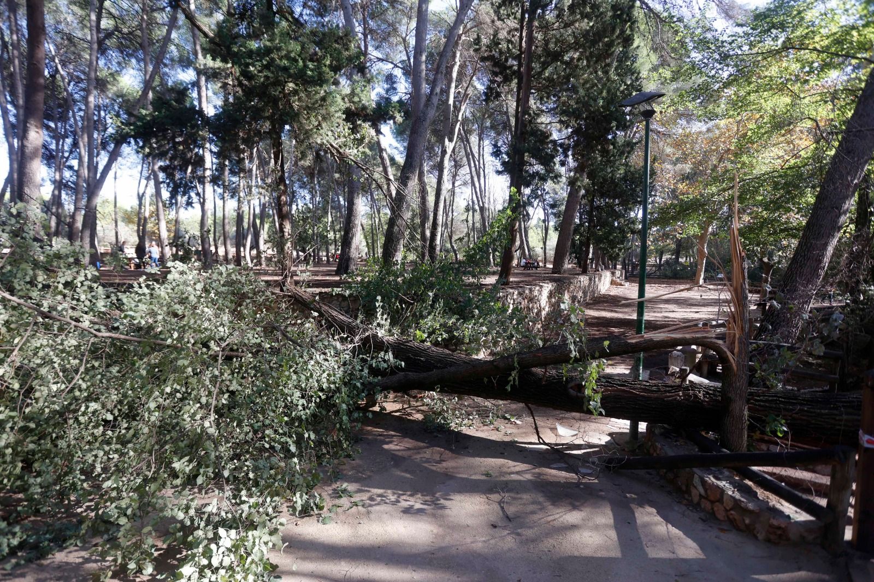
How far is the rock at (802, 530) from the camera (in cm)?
342.8
